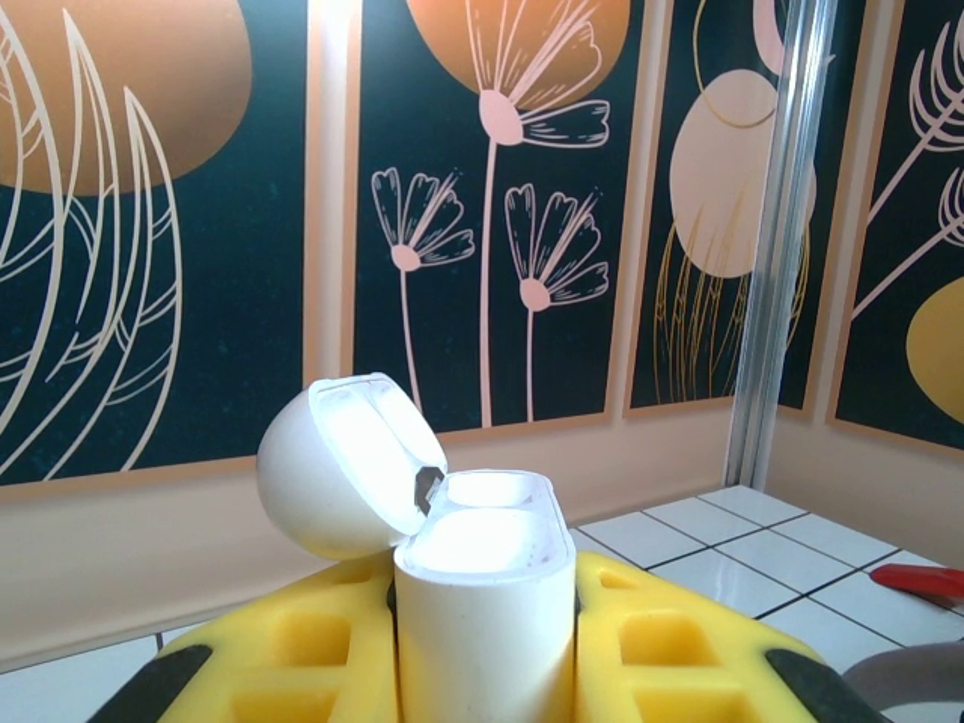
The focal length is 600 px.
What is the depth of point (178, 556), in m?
0.47
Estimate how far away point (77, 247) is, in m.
0.40
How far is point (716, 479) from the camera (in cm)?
84.4
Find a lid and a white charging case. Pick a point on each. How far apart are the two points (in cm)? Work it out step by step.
Lid: pixel (339, 467), depth ≈ 7.7 cm
White charging case: pixel (482, 527), depth ≈ 7.5 cm
Offset in the image plane ≈ 2.0 cm
Depth offset = 7.7 - 7.5 = 0.2 cm
Straight-line distance = sqrt(offset in the image plane^2 + depth offset^2) = sqrt(2.0^2 + 0.2^2) = 2.0 cm
